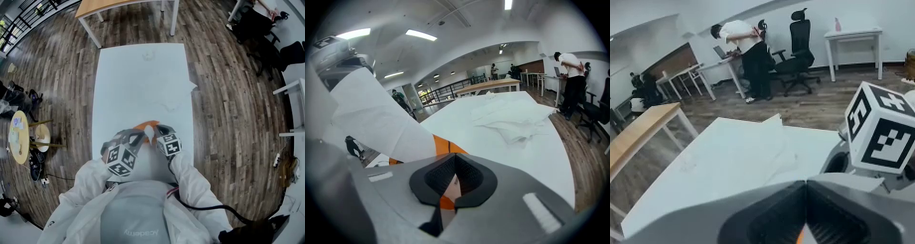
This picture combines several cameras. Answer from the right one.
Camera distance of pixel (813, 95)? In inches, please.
Close to 69.9 in.
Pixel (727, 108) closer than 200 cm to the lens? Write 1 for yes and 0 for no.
0
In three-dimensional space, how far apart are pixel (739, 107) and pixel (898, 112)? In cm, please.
I'd say 222.4 cm.
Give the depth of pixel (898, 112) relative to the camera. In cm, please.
Roughly 10.3 cm from the viewpoint.
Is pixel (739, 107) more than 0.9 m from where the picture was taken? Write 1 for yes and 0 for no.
1
